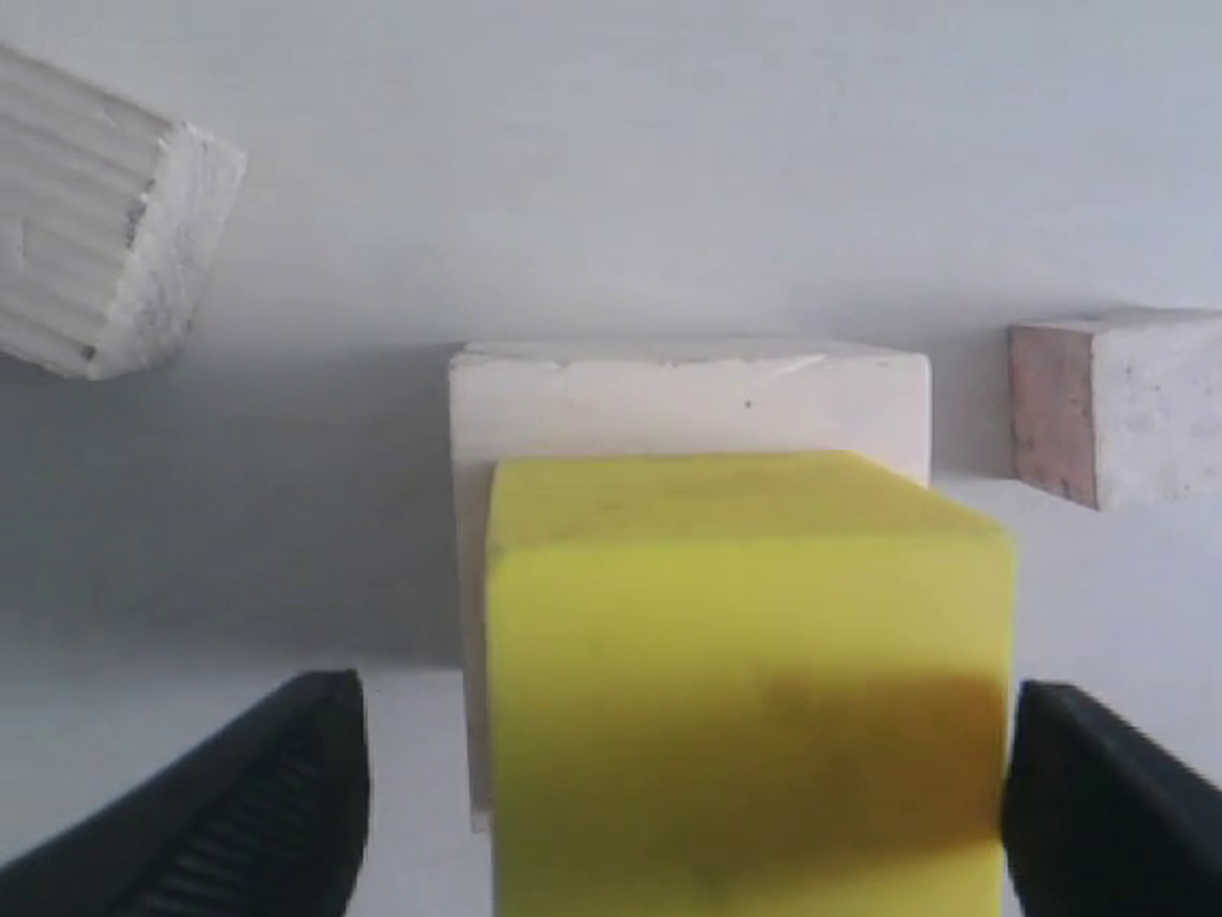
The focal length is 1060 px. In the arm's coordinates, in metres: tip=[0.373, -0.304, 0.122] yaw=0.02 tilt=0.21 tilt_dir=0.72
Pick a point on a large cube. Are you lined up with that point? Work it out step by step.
Large cube: at (751, 647)
Going straight down, the gripper lands at: (702, 754)
Gap right in the image ≈ 0.004 m
Gap up in the image ≈ 0.013 m
Image right, in the arm's axes = (cos(yaw), sin(yaw)) = (cos(0.02), sin(0.02)) = (1.000, 0.020)
Image up, in the arm's axes = (-sin(yaw), cos(yaw)) = (-0.020, 1.000)
Move = gap right × image right + gap up × image up = 0.004 × (1.000, 0.020) + 0.013 × (-0.020, 1.000) = (0.004, 0.013) m
New position = tip + move = (0.373, -0.304) + (0.004, 0.013) = (0.377, -0.291) m
Length of the move = √(0.004² + 0.013²) = 0.014 m
Lined up (within 0.02 m)? 0.014 < 0.02, so yes
